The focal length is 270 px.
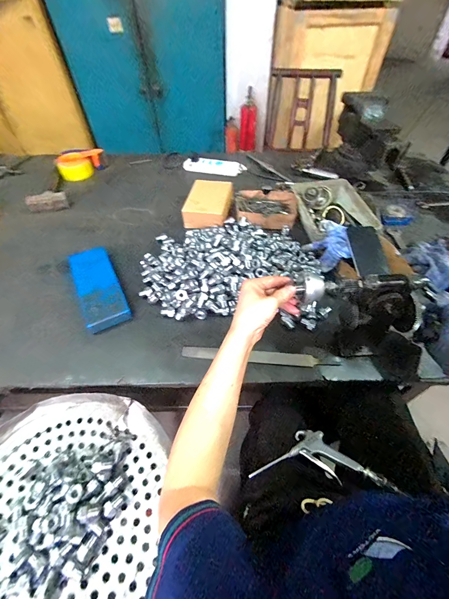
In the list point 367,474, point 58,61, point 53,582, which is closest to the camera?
point 53,582

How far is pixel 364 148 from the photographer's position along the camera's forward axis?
958 mm

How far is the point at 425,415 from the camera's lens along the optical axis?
1.001 metres

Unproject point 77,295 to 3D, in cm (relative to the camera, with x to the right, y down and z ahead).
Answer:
(-33.3, -0.9, 60.6)

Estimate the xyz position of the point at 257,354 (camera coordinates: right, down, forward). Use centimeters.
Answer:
(6.4, 10.8, 52.3)

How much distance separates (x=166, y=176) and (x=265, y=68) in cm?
167.4

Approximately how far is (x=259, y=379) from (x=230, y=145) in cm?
231.0

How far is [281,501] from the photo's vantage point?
46.9 cm

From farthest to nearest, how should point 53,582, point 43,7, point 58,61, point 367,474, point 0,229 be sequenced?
point 58,61
point 43,7
point 0,229
point 367,474
point 53,582

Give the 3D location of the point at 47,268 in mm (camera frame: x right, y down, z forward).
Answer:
(-463, -82, 698)

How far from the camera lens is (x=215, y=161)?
1004 mm

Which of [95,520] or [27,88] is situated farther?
[27,88]

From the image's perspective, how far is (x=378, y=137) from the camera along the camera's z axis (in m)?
0.925

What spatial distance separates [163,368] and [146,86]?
2.257 metres

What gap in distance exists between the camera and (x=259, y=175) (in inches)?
39.30

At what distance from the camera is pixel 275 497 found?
0.475 metres

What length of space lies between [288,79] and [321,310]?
172.2cm

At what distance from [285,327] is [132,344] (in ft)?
1.041

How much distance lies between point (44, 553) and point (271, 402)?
45.6 centimetres

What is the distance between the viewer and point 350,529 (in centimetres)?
41.4

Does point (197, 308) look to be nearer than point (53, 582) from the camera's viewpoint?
No

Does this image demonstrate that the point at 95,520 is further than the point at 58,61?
No

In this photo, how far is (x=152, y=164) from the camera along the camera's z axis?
40.87 inches
